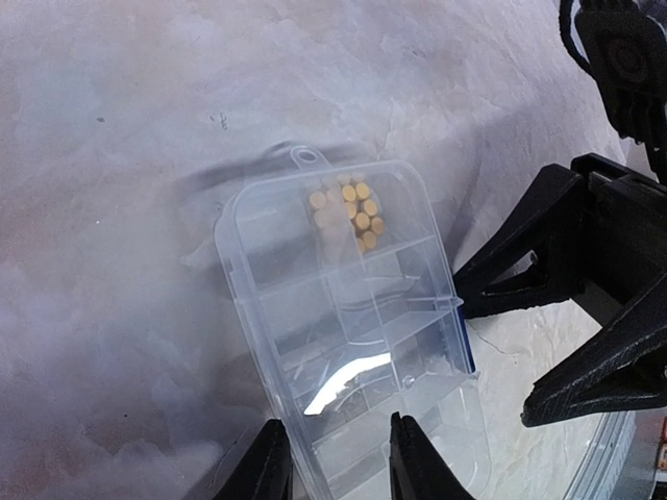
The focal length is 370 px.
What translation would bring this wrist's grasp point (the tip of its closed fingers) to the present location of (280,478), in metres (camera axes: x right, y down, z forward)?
(-0.014, 0.005, -0.017)

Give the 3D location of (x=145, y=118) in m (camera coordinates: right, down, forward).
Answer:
(-0.054, -0.038, 0.091)

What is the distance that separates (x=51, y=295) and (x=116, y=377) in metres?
0.026

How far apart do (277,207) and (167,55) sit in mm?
61

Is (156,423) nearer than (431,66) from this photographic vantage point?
Yes

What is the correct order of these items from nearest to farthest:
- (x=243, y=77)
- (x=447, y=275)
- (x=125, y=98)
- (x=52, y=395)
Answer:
(x=52, y=395) → (x=125, y=98) → (x=243, y=77) → (x=447, y=275)

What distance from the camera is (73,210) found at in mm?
77

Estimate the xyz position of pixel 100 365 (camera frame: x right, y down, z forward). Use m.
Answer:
(-0.058, 0.029, 0.076)

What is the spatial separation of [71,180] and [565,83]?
1.327 feet

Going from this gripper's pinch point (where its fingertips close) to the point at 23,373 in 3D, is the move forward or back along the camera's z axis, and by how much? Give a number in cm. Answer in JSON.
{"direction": "back", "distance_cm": 3.0}

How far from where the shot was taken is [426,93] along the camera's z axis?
6.25 inches

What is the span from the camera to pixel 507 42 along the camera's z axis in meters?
0.232

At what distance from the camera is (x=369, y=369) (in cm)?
11.8

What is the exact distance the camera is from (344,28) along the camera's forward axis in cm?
13.8

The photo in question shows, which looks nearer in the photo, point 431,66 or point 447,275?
point 447,275

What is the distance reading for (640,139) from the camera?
8.7cm

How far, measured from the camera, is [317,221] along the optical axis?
0.380ft

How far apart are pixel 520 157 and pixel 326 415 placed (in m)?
0.183

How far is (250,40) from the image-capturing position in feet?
0.369

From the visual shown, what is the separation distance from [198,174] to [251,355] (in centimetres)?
5.3

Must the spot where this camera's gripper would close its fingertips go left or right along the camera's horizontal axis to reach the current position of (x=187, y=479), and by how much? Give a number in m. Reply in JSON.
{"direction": "left", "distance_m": 0.041}

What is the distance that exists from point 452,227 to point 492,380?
0.074 meters

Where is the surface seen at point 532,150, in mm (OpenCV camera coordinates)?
(129, -66, 212)

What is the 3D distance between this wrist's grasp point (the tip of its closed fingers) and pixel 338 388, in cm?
1.9

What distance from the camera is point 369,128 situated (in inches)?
5.30

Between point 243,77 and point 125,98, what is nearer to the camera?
point 125,98

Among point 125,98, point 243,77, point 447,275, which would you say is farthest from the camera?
point 447,275
